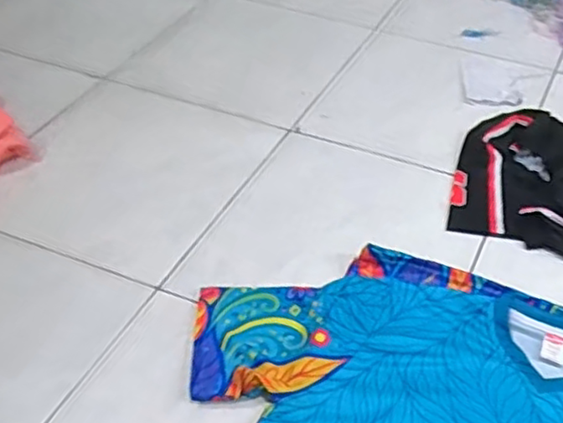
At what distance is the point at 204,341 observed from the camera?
33.91 inches

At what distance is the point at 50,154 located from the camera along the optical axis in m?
1.206

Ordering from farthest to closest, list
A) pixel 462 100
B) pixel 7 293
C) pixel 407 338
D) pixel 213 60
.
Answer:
pixel 213 60
pixel 462 100
pixel 7 293
pixel 407 338

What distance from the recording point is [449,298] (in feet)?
2.837

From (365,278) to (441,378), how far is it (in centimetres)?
18.2

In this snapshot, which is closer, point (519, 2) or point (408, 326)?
point (408, 326)

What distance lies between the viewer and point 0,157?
3.829ft

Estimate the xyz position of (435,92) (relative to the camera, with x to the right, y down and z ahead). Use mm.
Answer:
(307, -233, 1271)

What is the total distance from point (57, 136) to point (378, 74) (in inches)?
24.29

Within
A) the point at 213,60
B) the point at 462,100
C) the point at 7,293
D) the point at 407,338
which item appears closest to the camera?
the point at 407,338

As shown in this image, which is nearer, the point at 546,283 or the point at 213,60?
the point at 546,283

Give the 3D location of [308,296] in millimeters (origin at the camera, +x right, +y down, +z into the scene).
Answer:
(41, 118, 899)

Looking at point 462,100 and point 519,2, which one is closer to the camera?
point 462,100

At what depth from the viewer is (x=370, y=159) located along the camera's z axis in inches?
43.97

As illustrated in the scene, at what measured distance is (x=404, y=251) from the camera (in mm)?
949

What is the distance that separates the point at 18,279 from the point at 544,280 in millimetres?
738

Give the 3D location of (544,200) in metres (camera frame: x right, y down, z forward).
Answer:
(0.418, -0.018, 0.980)

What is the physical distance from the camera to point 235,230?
1.019 metres

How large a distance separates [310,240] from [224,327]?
0.655 feet

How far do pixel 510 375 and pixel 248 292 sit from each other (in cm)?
37.1

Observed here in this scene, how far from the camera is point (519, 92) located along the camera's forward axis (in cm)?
123.7

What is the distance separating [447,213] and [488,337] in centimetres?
24.6

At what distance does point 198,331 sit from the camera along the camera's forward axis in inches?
34.40
